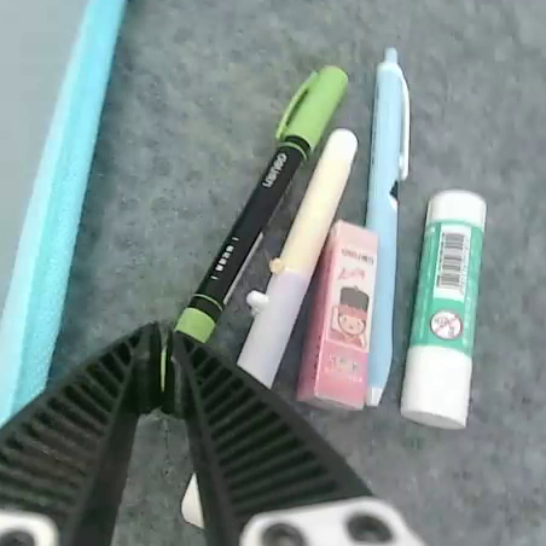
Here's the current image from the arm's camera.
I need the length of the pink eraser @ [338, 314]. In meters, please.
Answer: 0.06
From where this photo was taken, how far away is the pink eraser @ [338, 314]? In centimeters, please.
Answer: 17
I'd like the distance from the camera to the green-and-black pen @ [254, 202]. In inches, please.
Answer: 7
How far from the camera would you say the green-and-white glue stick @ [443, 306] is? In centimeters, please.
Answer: 18
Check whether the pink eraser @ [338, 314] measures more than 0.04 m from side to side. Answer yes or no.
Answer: no
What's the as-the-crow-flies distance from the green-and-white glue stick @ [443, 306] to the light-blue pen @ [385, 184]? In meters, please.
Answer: 0.05
